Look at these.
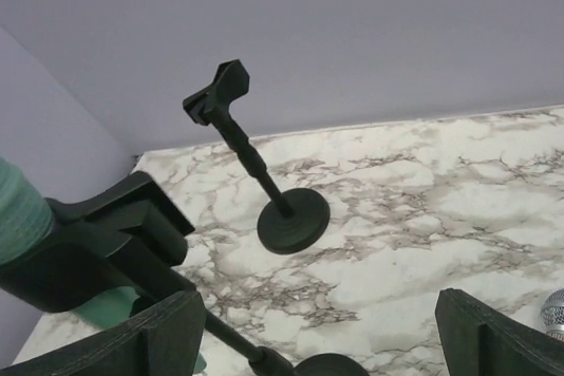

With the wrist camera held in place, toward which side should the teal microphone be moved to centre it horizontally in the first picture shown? Right.
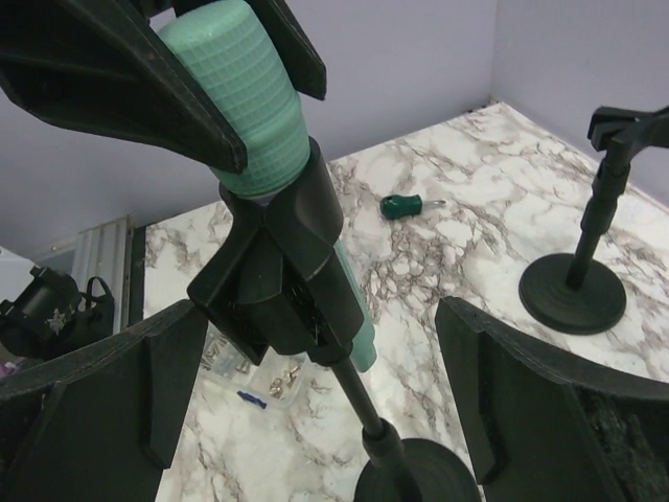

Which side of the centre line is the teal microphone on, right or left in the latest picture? Left.
